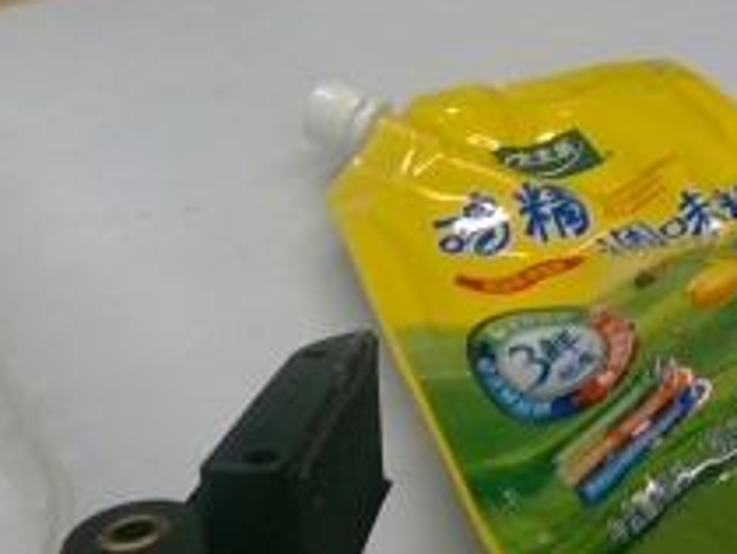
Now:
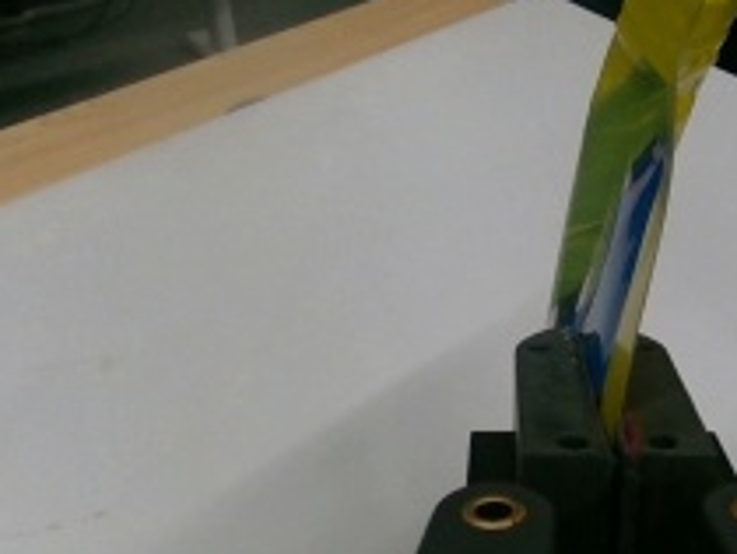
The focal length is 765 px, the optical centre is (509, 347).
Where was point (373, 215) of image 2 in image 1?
out of view
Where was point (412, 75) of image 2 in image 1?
out of view
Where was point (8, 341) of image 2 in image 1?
[132, 69]
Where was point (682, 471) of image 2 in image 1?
on the gripper
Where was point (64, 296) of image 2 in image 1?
[192, 38]
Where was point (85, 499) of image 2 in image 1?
[180, 195]
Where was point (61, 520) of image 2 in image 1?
[152, 210]
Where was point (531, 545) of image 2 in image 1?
on the gripper
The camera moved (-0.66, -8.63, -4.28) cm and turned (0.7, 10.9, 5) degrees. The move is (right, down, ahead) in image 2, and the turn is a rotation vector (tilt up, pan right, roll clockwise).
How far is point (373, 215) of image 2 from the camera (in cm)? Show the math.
Match in image 1: out of view, so can't triangulate
Estimated depth ≈ 37.4 cm
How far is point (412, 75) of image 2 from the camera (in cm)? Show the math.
Match in image 1: out of view, so can't triangulate
Estimated depth ≈ 46.8 cm
